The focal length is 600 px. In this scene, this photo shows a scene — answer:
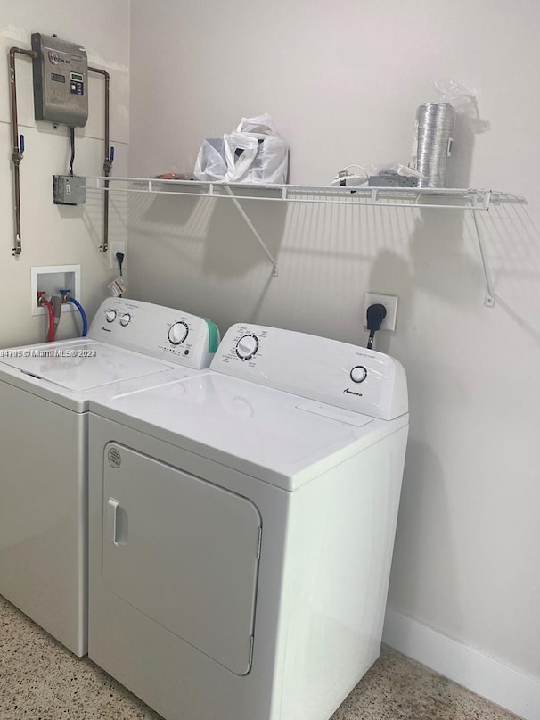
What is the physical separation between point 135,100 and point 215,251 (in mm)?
751

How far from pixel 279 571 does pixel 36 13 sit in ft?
6.65

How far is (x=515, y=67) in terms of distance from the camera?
1564 millimetres

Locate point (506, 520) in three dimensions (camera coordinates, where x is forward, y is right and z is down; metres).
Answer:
(1.74, 0.68, 0.46)

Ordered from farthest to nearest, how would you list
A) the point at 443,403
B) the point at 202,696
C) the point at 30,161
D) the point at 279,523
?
the point at 30,161, the point at 443,403, the point at 202,696, the point at 279,523

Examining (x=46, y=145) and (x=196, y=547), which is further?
(x=46, y=145)

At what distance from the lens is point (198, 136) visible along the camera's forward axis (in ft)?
7.42

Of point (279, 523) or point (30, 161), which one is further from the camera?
point (30, 161)

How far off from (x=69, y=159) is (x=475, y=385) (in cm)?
170

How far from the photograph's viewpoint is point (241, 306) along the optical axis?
7.40 feet

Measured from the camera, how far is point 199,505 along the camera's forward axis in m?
1.43

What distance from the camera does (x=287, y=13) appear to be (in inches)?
77.0

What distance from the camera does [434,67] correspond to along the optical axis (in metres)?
1.70

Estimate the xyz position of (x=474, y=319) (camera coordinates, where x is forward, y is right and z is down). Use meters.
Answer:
(1.73, 0.59, -0.11)

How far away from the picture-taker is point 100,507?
1668 millimetres

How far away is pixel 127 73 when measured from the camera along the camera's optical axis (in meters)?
2.46

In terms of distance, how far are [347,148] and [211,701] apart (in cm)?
161

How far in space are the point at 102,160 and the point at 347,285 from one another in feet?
3.89

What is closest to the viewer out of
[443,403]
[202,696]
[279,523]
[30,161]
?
[279,523]

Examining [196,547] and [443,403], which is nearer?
[196,547]

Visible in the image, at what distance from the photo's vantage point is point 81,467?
1693mm

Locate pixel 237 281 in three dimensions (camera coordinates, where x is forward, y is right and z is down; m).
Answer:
(2.25, -0.12, -0.29)

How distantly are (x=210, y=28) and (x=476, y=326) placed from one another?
1.44 m
